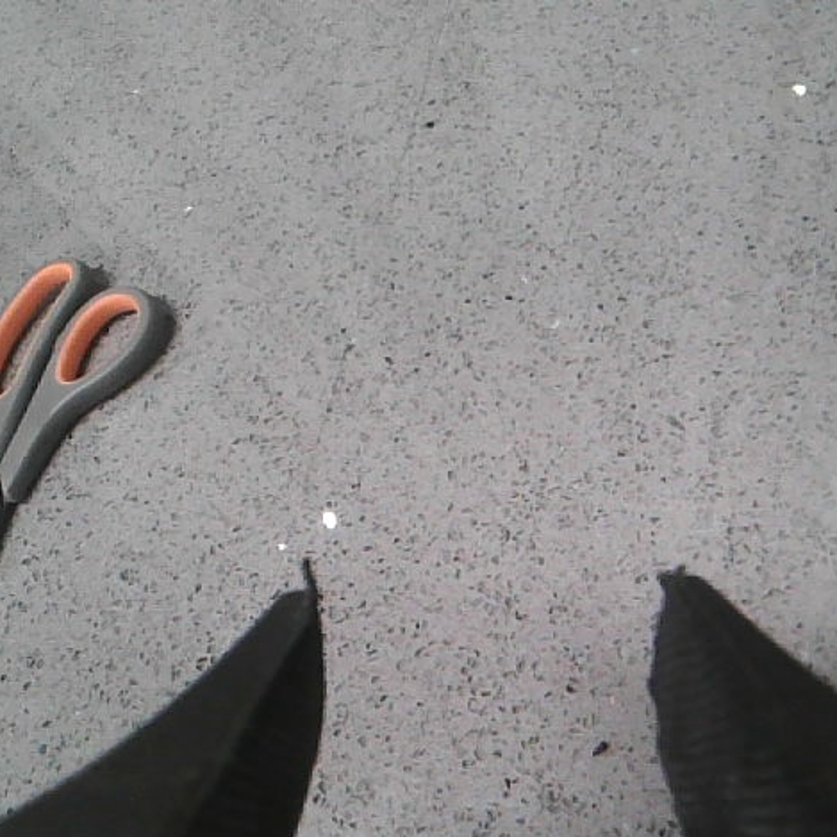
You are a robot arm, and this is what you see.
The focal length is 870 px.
(1) how far do I still have to push forward to be even with the scissors
Solution: Approx. 8.7 inches
(2) To grab the scissors, do I steer left or right?
Solution: Left
